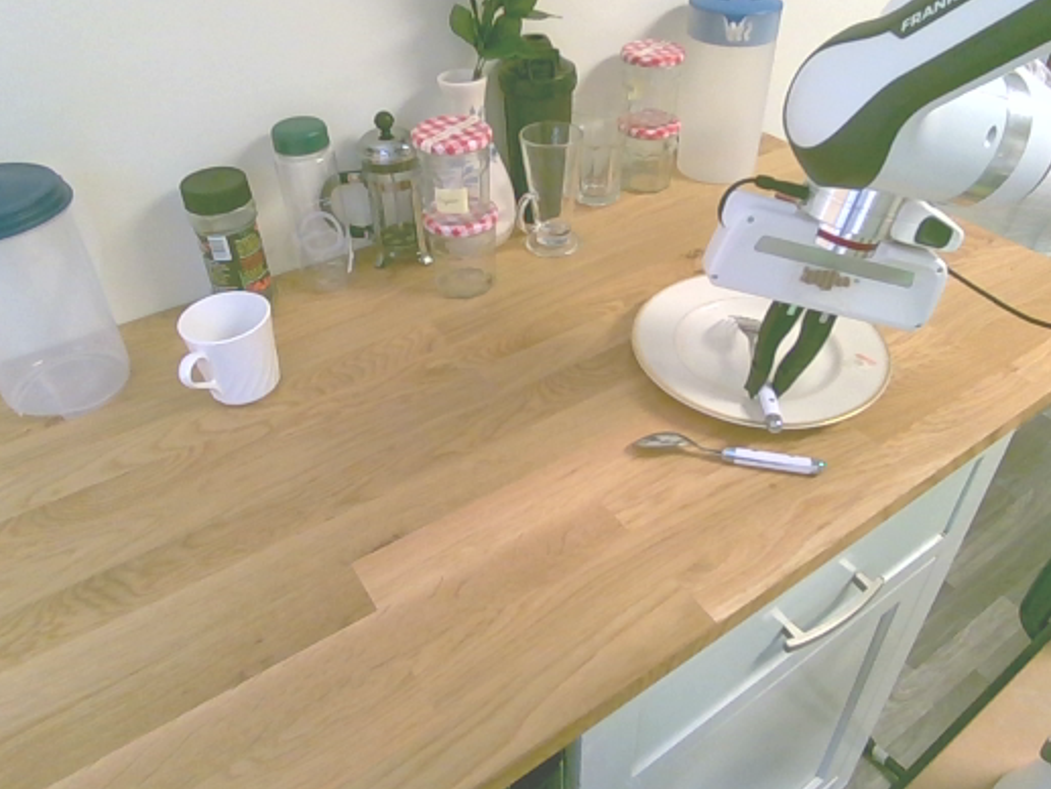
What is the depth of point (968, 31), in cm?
40.7
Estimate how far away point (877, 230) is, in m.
0.613
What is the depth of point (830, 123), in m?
0.480
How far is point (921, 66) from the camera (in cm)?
42.8
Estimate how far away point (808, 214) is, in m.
0.640
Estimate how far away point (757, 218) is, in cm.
63.7
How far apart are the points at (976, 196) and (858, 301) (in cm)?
16.6
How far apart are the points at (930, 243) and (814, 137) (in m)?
0.198
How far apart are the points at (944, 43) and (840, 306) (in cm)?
28.6
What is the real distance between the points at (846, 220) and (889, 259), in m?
0.067
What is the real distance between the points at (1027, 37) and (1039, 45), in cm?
0.9
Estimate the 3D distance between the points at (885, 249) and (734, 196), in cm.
12.8
